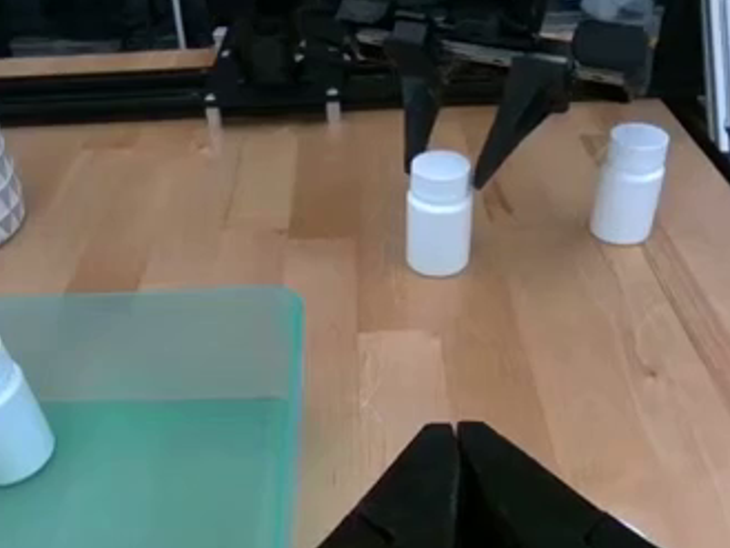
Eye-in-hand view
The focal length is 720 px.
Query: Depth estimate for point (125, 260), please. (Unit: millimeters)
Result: 484 millimeters
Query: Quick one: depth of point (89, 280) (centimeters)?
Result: 46.6 centimeters
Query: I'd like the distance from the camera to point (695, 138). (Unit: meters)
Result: 0.608 meters
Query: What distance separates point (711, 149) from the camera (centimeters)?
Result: 58.8 centimeters
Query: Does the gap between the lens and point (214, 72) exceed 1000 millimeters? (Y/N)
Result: N
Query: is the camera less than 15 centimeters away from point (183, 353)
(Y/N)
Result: N
